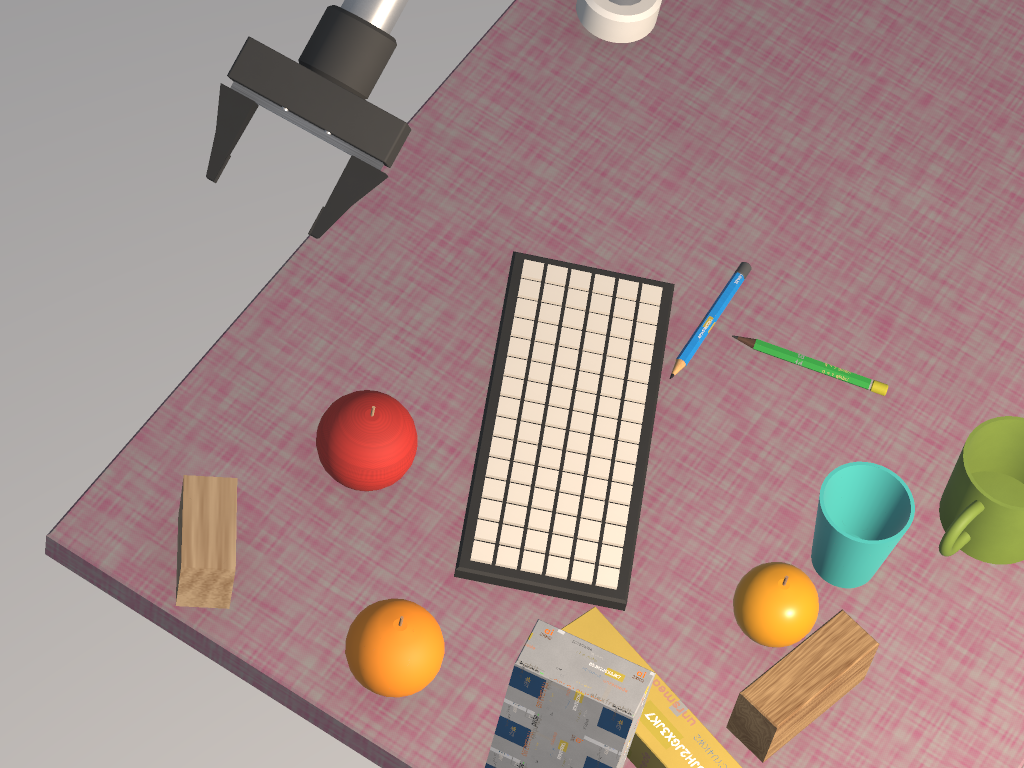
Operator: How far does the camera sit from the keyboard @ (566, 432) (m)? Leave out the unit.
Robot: 2.90
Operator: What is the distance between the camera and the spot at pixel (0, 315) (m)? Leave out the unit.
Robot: 3.67
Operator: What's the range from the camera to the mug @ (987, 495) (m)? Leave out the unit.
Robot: 2.85
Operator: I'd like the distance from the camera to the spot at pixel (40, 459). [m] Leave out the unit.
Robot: 3.58
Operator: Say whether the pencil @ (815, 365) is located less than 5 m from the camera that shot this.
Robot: yes
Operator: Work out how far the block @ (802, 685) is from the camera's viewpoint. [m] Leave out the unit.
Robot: 2.76
